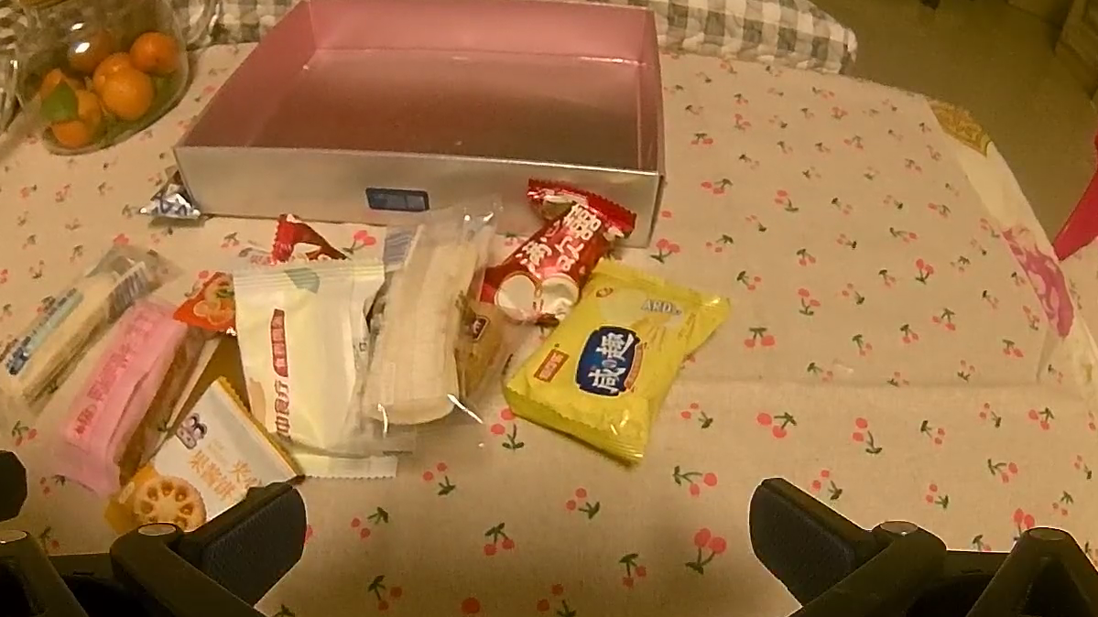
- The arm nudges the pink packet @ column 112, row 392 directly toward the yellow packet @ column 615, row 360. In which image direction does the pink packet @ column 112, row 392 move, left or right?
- right
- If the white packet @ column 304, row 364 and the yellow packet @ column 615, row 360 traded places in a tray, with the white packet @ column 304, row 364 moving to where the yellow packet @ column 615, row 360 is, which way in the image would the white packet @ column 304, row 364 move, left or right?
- right
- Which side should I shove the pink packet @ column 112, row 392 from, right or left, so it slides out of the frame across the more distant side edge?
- left
